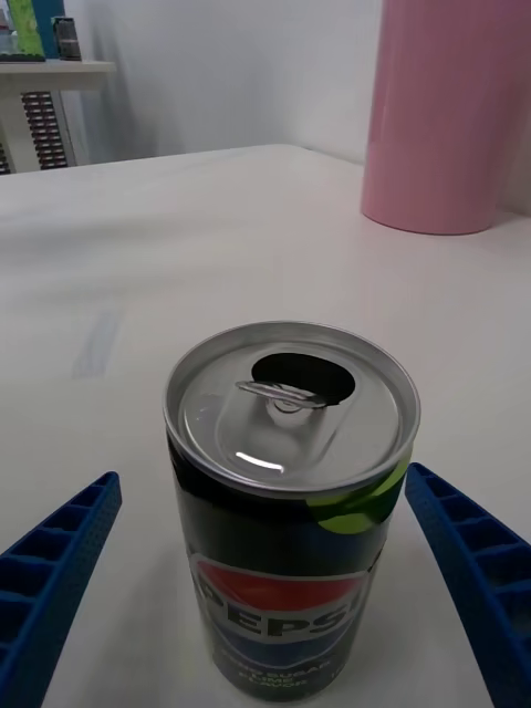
closer to camera: the pink bin near column 447, row 112 or the can near column 290, row 488?
Answer: The can
Estimate depth: point column 342, row 660.
Answer: 0.127 m
So how far away from us is point column 239, row 429 in this picture?
Answer: 0.083 m
